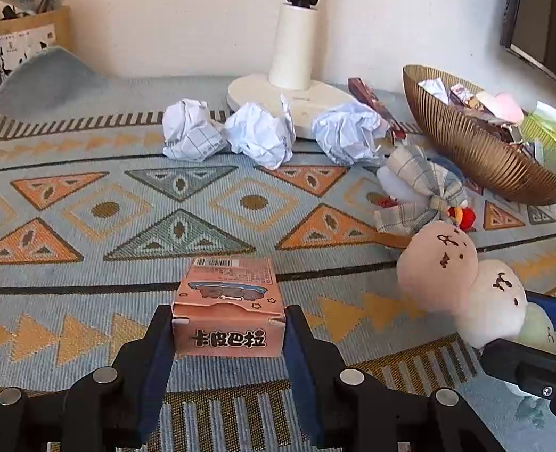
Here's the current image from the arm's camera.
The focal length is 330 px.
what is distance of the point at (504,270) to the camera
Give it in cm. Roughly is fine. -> About 13 centimeters from the camera.
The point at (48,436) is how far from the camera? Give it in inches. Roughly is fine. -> 2 inches.
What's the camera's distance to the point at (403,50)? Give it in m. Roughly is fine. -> Roughly 0.42 meters from the viewpoint.
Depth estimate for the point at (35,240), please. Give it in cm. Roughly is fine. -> The camera is 16 centimeters from the point at (35,240).
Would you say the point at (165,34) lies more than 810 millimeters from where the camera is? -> No.
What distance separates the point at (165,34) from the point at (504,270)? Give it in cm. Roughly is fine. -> roughly 41 centimeters
